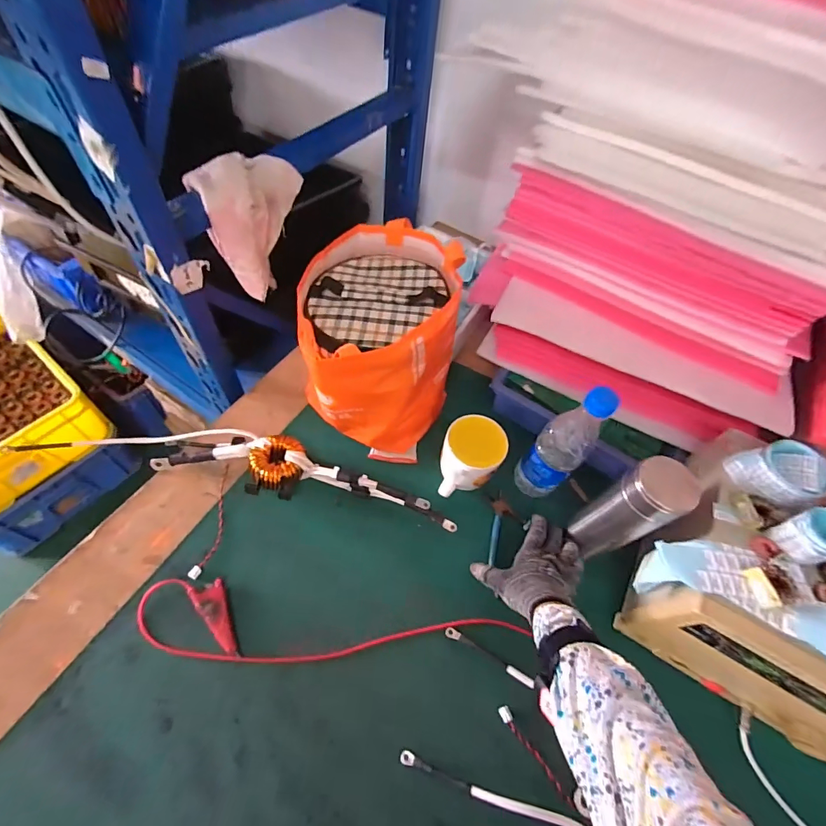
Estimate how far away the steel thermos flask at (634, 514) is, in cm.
49.1
